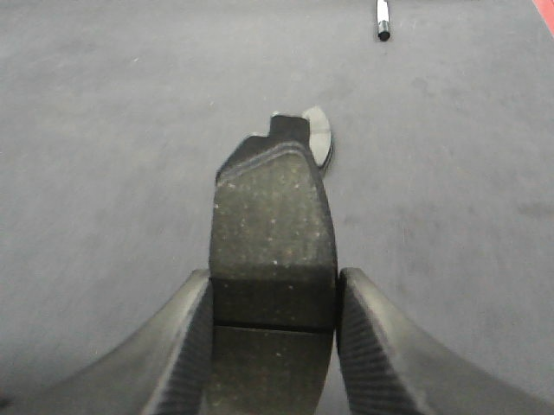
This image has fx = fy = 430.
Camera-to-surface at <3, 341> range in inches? The depth is 14.8 inches.
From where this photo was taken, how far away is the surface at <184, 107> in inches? Roughly 22.7 inches.
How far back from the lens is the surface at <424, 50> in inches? Somewhere near 24.3 inches.
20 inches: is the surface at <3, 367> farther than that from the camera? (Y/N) N
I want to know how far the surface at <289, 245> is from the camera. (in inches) 4.9 inches.
